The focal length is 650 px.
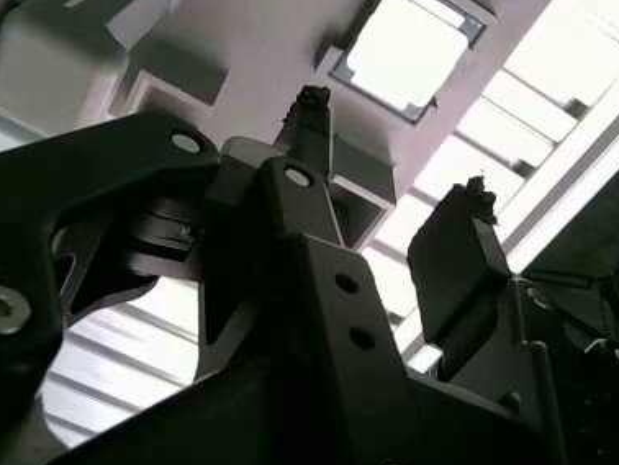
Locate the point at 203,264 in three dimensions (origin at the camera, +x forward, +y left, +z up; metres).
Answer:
(0.112, 0.018, -0.005)

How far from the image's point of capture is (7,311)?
2.69 inches

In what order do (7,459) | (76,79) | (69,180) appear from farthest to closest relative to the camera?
1. (76,79)
2. (69,180)
3. (7,459)

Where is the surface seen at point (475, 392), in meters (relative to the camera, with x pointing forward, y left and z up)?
(0.111, -0.029, -0.027)

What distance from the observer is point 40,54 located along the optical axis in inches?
6.36

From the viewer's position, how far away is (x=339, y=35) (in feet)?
0.969

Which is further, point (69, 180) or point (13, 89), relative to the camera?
point (13, 89)

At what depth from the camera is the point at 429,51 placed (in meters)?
0.282

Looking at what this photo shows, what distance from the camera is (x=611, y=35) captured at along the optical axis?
0.971 feet

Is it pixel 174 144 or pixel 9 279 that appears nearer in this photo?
pixel 9 279

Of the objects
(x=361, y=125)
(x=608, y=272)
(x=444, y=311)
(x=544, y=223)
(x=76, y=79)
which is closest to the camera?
(x=444, y=311)

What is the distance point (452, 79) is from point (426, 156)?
0.042 m

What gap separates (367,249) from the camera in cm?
37.0

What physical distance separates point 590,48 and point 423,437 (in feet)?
0.919

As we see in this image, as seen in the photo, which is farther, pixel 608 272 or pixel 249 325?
pixel 608 272

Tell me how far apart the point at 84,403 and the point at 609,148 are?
366 millimetres

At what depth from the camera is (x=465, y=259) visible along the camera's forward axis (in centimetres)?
13.7

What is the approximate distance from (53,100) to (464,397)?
0.429ft

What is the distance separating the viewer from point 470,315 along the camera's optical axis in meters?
0.130

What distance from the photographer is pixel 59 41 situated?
0.528 ft

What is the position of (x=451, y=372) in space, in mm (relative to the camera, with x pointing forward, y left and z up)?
(126, -28, -27)

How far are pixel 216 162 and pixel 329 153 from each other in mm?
30

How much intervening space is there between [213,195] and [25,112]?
9.0 centimetres
